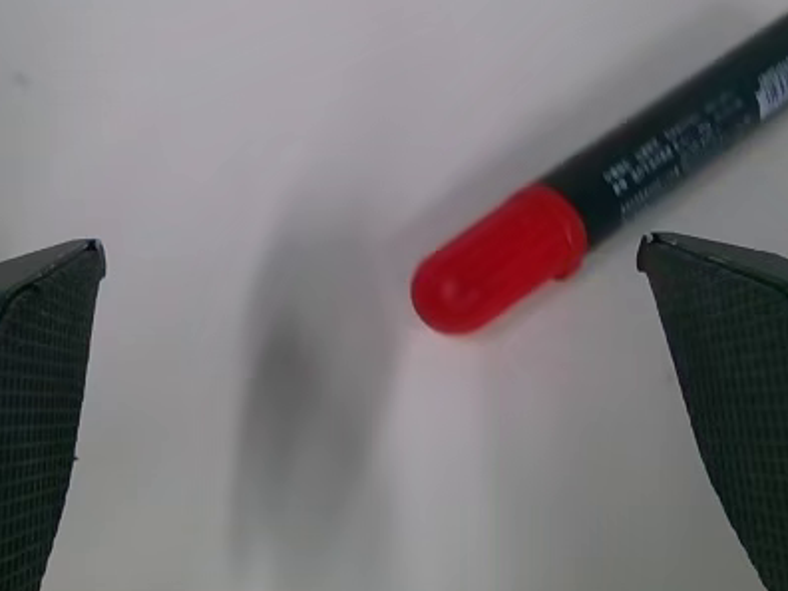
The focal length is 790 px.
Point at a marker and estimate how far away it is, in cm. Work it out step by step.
Location: (536, 239)
Endpoints: (607, 133), (652, 201)
Size in the image = sqrt((652 - 607)^2 + (201 - 133)^2) = 82 px
Actual size ≈ 1.5 cm
Depth = focal length * actual size / size in the image = 790 * 1.5 / 82 = 14.5 cm
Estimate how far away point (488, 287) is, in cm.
12.9
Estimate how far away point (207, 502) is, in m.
0.12
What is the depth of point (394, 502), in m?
0.12
